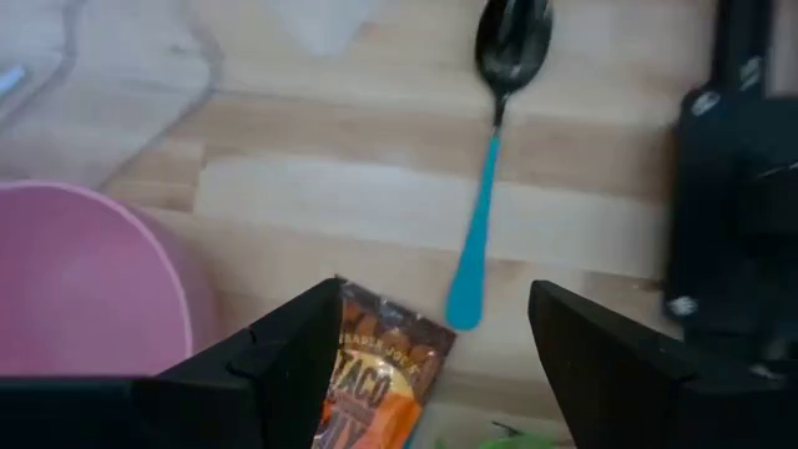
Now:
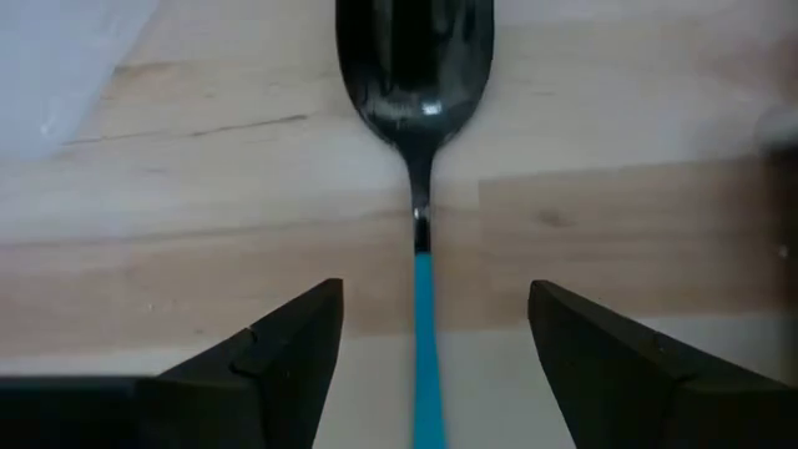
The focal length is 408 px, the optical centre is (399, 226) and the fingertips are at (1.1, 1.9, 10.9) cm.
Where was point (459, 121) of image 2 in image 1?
[525, 79]
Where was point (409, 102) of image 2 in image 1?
[504, 65]
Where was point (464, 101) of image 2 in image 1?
[530, 70]
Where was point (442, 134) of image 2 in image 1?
[516, 83]
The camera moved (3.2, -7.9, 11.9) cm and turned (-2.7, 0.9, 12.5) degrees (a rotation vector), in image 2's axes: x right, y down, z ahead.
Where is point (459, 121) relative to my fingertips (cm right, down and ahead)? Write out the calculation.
Same point in image 1: (525, 79)
Lens distortion: small
Without the rotation = (525, 79) rotated by (2.7, -0.9, -12.5) degrees = (483, 34)
Parallax in y = 34 - 121 = -87 px
Pixels from centre = 34 - 226 = -192 px
Depth = (focal length * move down - pixels from centre * move ahead) / parallax = (408 * (-7.9) - (-192) * 11.9) / (-87) = (-3223.2 - (-2284.8)) / (-87) = -938.4 / (-87) = 10.8 cm
Right of the camera = (x - centre x) * depth / focal length = (459 - 399) * 10.8 / 408 = 1.6 cm
Down from the camera = (y - centre y) * depth / focal length = (121 - 226) * 10.8 / 408 = -2.8 cm
From the fingertips = (right, down, depth) - fingertips = (1.6, -2.8, 10.8) - (1.1, 1.9, 10.9) = (0.5, -4.7, -0.1) cm
If I closed now, would that point be between the fingertips? no
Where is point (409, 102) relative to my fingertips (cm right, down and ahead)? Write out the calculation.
Same point in image 1: (504, 65)
Lens distortion: small
Without the rotation = (504, 65) rotated by (2.7, -0.9, -12.5) degrees = (459, 24)
Parallax in y = 24 - 102 = -78 px
Pixels from centre = 24 - 226 = -202 px
Depth = (focal length * move down - pixels from centre * move ahead) / parallax = (408 * (-7.9) - (-202) * 11.9) / (-78) = (-3223.2 - (-2403.8)) / (-78) = -819.4 / (-78) = 10.5 cm
Right of the camera = (x - centre x) * depth / focal length = (409 - 399) * 10.5 / 408 = 0.3 cm
Down from the camera = (y - centre y) * depth / focal length = (102 - 226) * 10.5 / 408 = -3.2 cm
From the fingertips = (right, down, depth) - fingertips = (0.3, -3.2, 10.5) - (1.1, 1.9, 10.9) = (-0.8, -5.1, -0.4) cm
If I closed now, would that point be between the fingertips? no
